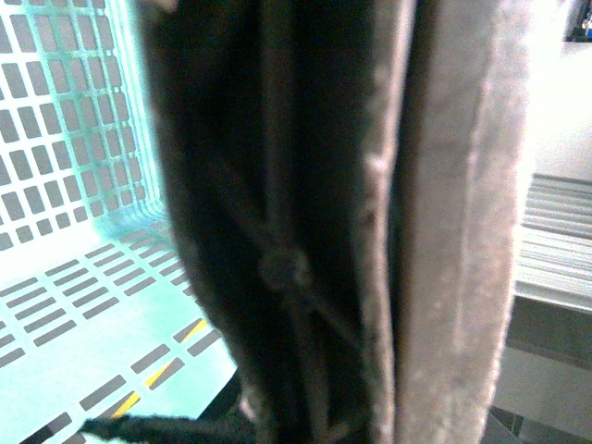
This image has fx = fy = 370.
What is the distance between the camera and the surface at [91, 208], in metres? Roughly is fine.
0.30 m
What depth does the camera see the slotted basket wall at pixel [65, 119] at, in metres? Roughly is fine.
0.26 m
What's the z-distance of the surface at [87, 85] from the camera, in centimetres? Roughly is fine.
27 cm
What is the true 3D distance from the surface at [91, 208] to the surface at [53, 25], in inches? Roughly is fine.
5 in
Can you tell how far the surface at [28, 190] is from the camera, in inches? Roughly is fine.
10 in
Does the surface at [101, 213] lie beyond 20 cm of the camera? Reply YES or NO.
YES
